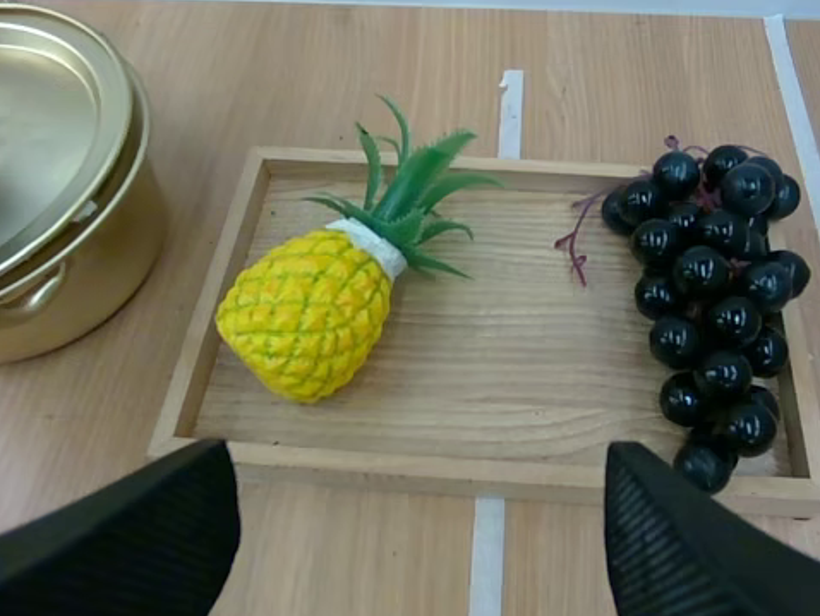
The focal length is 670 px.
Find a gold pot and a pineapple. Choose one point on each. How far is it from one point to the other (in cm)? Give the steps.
Gold pot: at (54, 215), depth ≈ 25.2 cm
Pineapple: at (302, 316), depth ≈ 24.1 cm
Difference across the image ≈ 10.7 cm
Depth difference = 25.2 - 24.1 = 1.1 cm
Distance = √(difference across the image² + depth difference²) = √(10.7² + 1.1²) = 10.8 cm
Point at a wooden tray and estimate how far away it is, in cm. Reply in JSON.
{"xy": [500, 381], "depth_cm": 28.7}
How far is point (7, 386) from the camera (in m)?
0.29
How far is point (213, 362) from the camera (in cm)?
29.0
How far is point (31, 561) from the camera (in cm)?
6.8
